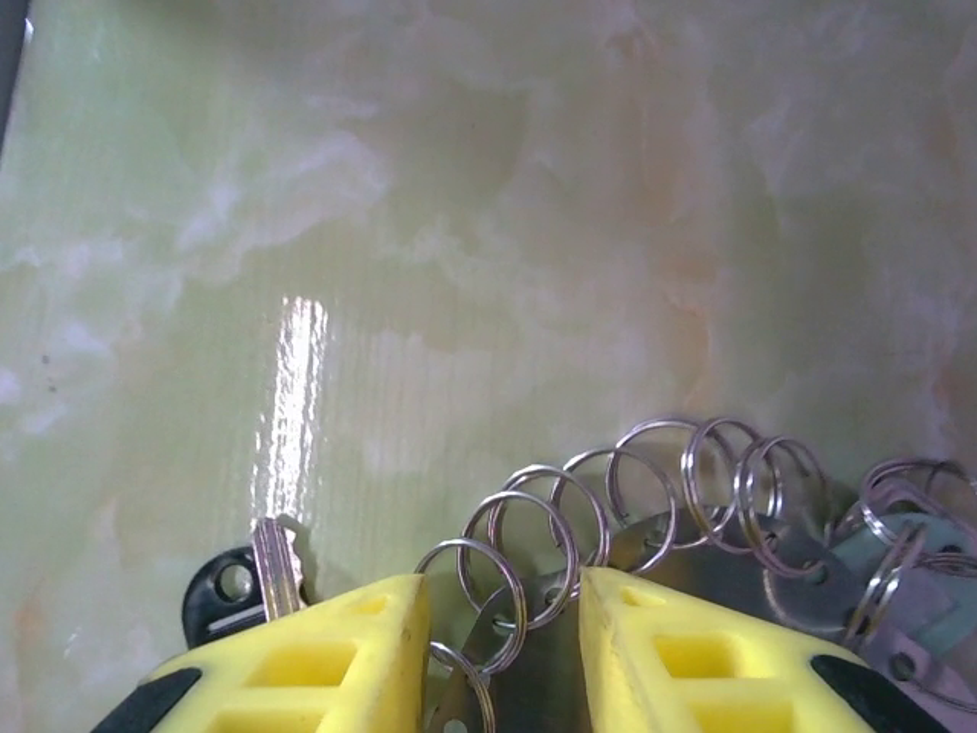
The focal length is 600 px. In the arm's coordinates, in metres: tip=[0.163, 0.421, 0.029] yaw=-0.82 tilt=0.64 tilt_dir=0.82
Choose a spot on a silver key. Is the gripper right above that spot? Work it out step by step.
Silver key: pixel (272, 541)
Spot straight below the gripper: (507, 586)
Gap right in the image ≈ -0.044 m
Gap up in the image ≈ 0.008 m
Image right, in the arm's axes = (cos(yaw), sin(yaw)) = (cos(-0.82), sin(-0.82)) = (0.682, -0.731)
Image up, in the arm's axes = (-sin(yaw), cos(yaw)) = (0.731, 0.682)
Move = gap right × image right + gap up × image up = -0.044 × (0.682, -0.731) + 0.008 × (0.731, 0.682) = (-0.024, 0.038) m
New position = tip + move = (0.163, 0.421) + (-0.024, 0.038) = (0.139, 0.459) m
Length of the move = √((-0.024)² + 0.038²) = 0.045 m
Lined up (within 0.02 m)? 0.045 ≥ 0.02, so no
